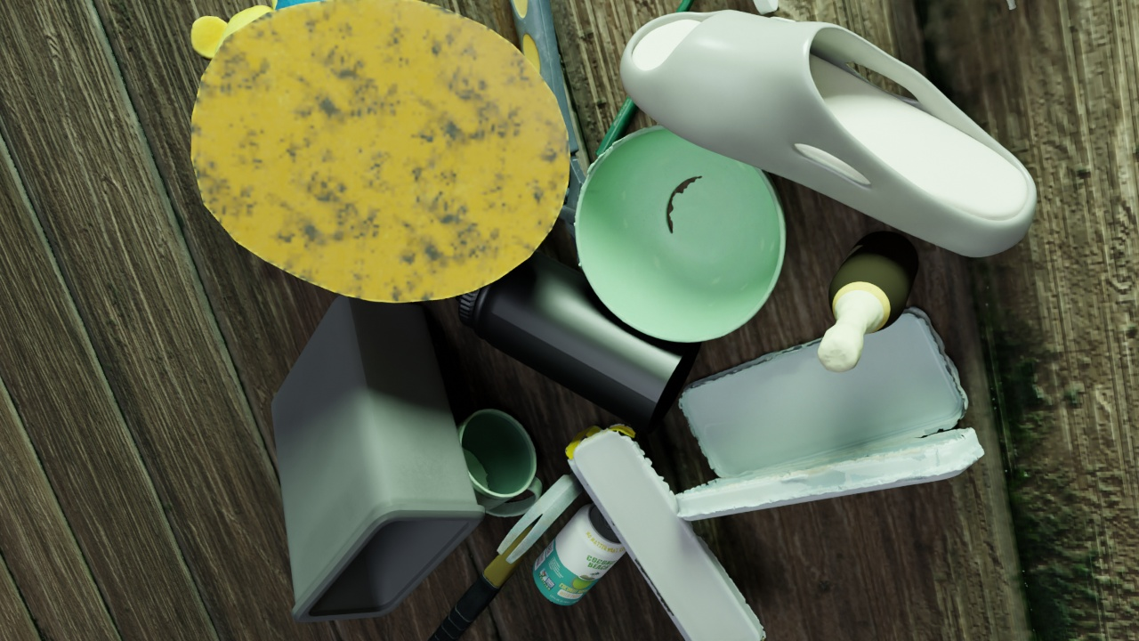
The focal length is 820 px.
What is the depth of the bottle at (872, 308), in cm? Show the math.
Edges: (906, 238), (822, 364)
Actual size across the view ≈ 9.1 cm
Size in pixels = √((906 − 822)² + (364 − 238)²) = 151 px
Depth = focal length × actual size / size in pixels = 820 × 9.1 / 151 = 49.4 cm
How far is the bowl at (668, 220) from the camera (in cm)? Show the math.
Edges: (661, 126), (661, 340)
Actual size across the view ≈ 15.2 cm
Size in pixels = 340 − 126 = 214 px
Depth = focal length × actual size / size in pixels = 820 × 15.2 / 214 = 58.2 cm
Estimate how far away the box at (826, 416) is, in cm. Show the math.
Edges: (676, 496), (968, 401)
Actual size across the view ≈ 22.3 cm
Size in pixels = √((968 − 676)² + (496 − 401)²) = 307 px
Depth = focal length × actual size / size in pixels = 820 × 22.3 / 307 = 59.6 cm
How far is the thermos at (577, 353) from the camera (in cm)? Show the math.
Edges: (466, 294), (668, 411)
Actual size across the view ≈ 18.6 cm
Size in pixels = √((668 − 466)² + (411 − 294)²) = 233 px
Depth = focal length × actual size / size in pixels = 820 × 18.6 / 233 = 65.5 cm
